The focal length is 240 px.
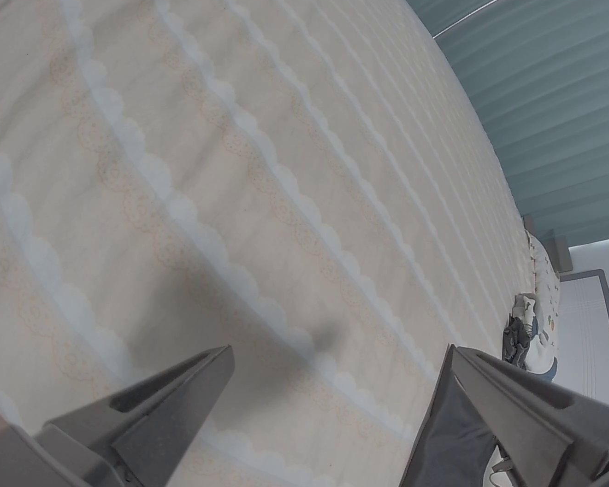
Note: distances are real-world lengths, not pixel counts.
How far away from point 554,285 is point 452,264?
135.6 cm

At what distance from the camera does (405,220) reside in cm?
25.9

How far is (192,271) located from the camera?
0.425 ft

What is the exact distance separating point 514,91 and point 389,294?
153.6 centimetres

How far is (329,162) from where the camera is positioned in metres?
0.206

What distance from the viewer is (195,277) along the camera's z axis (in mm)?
130

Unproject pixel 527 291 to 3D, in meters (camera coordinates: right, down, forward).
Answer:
(0.898, 0.210, 0.711)

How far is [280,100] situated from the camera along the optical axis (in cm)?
18.7

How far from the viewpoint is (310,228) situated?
18.1cm

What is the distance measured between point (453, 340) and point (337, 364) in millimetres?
216

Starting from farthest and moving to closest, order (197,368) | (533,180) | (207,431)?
(533,180)
(207,431)
(197,368)

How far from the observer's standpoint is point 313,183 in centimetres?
19.1

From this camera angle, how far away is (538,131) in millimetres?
895

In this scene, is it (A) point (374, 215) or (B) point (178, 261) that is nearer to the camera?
(B) point (178, 261)

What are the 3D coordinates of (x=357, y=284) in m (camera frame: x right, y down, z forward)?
(0.044, 0.035, 0.197)

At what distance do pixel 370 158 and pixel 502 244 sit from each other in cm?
61.7

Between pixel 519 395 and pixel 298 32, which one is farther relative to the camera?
pixel 298 32

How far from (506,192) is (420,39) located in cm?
75.3

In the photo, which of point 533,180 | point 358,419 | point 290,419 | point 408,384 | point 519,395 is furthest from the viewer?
point 533,180

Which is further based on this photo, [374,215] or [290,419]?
[374,215]

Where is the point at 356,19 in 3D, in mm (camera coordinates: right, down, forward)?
(78, -399, 317)

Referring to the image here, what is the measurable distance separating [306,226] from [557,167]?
175.6 cm

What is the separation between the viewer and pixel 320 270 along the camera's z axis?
0.586 feet
